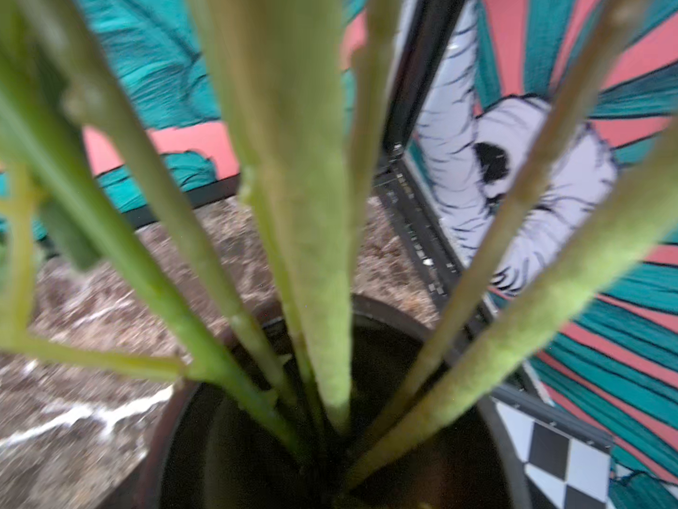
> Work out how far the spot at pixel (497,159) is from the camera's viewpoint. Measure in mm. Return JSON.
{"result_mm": 290}
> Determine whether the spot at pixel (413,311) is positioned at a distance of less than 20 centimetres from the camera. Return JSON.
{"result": false}
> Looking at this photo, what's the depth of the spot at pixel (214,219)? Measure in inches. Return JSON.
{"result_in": 12.0}
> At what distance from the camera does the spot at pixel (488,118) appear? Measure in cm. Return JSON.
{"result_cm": 28.5}
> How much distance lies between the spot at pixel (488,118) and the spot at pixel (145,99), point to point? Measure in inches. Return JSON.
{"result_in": 11.3}
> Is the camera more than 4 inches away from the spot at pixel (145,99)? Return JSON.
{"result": true}
